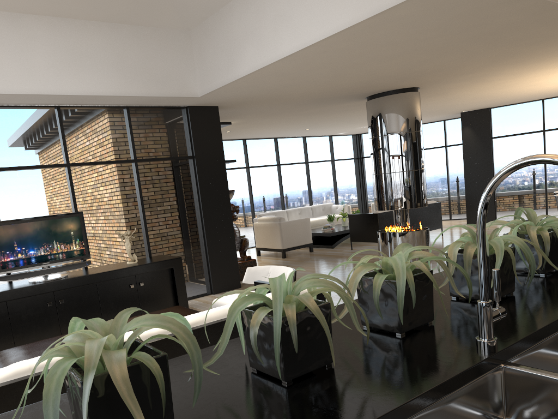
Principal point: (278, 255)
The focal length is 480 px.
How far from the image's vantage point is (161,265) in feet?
19.4

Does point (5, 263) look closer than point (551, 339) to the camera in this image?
No

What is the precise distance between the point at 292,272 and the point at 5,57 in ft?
17.2

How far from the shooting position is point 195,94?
6.24 m

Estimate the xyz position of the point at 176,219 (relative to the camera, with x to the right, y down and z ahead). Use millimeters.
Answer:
(-1458, -514, 6863)

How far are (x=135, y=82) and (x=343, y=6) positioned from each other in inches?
111

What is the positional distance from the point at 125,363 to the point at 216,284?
6447 mm

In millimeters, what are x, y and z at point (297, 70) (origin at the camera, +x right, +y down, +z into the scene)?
(211, -2078, 5395)

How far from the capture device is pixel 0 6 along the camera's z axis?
4.85 m

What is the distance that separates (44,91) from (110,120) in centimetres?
112

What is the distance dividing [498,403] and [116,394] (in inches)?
32.1

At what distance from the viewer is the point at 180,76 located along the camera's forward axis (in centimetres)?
610

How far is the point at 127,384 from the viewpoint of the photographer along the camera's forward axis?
0.76 meters

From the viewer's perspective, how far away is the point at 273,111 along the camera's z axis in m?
8.18

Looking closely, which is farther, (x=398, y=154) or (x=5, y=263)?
(x=398, y=154)

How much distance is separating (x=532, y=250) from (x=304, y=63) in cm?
403

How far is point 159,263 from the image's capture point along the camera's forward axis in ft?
19.4

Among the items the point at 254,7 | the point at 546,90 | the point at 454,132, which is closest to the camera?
the point at 254,7

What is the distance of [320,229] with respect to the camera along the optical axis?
11.4 m

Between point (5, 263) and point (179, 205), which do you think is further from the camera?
point (179, 205)

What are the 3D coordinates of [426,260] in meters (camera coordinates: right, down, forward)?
(0.39, 0.01, 1.26)

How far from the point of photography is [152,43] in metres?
5.87

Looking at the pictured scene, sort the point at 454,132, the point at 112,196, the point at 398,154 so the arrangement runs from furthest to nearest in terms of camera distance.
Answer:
the point at 454,132
the point at 398,154
the point at 112,196
